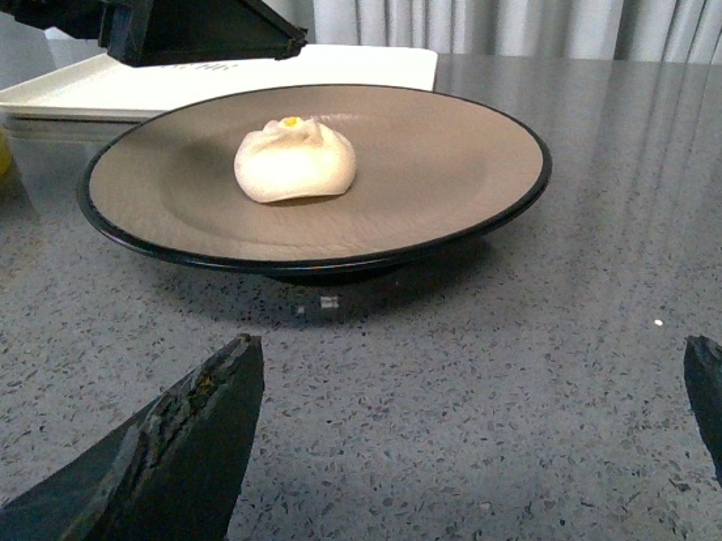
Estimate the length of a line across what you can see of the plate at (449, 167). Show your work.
True size ~ 20.3 cm
Opposite edges: (80, 202), (549, 159)
Size in the image = sqrt((549 - 80)**2 + (202 - 159)**2) = 471 px
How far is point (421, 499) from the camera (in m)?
0.153
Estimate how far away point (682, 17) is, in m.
0.653
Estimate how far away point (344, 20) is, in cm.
67.8
